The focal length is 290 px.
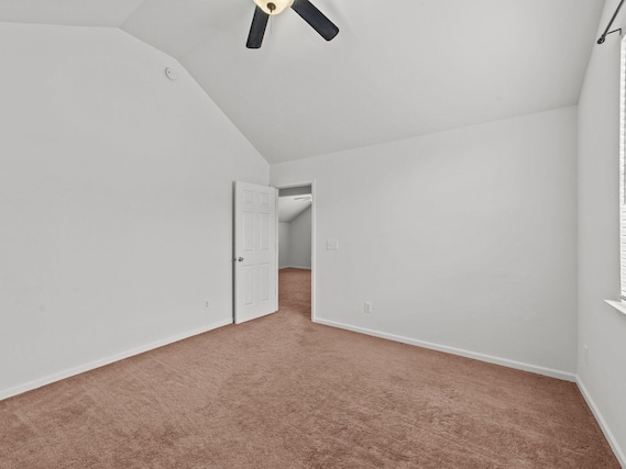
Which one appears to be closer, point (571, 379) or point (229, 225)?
point (571, 379)

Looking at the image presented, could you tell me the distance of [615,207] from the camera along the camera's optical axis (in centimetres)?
174

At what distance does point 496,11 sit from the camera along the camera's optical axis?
2051mm

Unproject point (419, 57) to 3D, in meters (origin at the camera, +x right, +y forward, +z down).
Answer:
(0.91, 2.50, -1.51)

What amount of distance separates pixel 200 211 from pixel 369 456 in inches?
121

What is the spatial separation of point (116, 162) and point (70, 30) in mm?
1167

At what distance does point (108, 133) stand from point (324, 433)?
323cm

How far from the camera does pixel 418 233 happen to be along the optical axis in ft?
10.8

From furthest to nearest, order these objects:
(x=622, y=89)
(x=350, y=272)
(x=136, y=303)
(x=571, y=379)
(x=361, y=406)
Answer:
1. (x=350, y=272)
2. (x=136, y=303)
3. (x=571, y=379)
4. (x=361, y=406)
5. (x=622, y=89)

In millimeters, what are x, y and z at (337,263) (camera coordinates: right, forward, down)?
(323, 3948, 388)

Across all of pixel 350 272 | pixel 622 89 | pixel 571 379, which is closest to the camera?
pixel 622 89

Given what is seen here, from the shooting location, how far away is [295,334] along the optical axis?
3.63 metres

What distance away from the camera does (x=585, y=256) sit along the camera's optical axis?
7.46ft

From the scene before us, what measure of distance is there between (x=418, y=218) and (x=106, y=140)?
3.33 m

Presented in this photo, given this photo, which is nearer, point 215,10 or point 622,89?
point 622,89

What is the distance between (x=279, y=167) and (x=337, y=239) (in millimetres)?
1533

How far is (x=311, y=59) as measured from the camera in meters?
2.79

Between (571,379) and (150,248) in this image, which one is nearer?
(571,379)

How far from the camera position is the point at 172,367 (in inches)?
107

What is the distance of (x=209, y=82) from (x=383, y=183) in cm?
244

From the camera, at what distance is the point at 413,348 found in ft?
10.6

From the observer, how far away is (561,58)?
2.22 meters

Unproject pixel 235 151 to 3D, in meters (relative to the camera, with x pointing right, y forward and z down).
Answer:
(-1.09, 4.09, -1.18)
